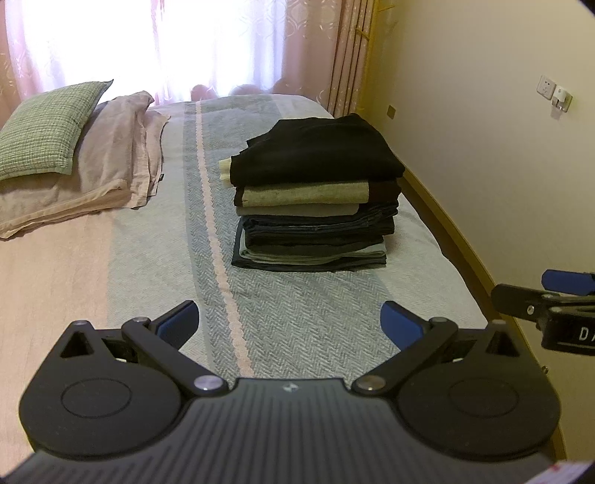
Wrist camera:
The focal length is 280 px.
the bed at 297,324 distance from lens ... 541 millimeters
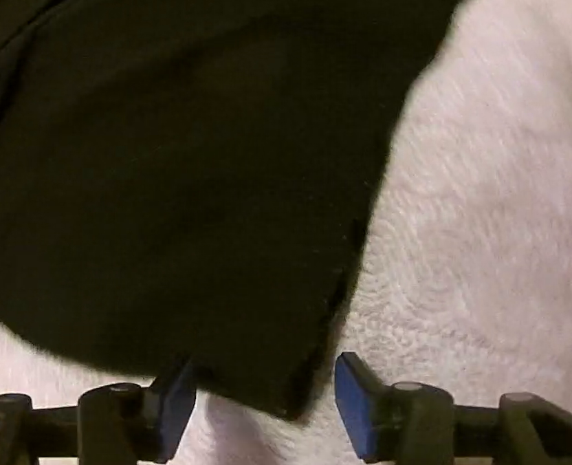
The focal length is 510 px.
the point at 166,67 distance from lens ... 237 millimeters
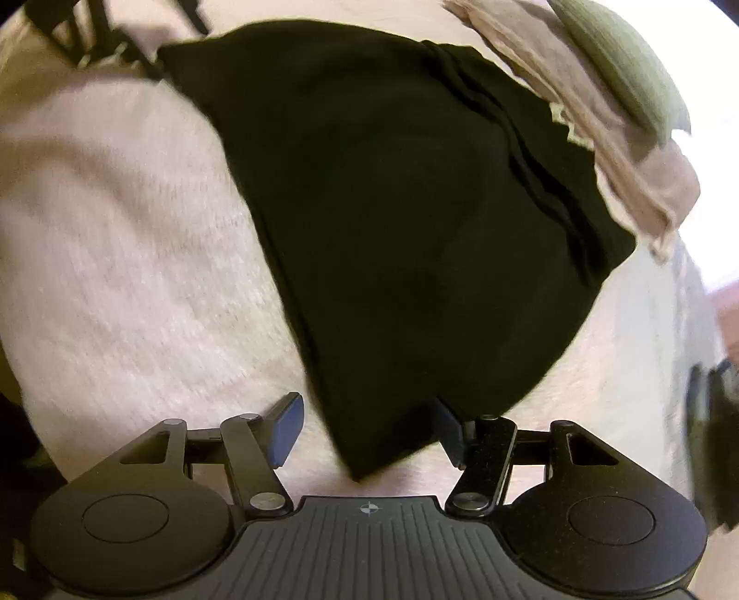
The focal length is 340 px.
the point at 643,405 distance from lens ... 336 millimeters
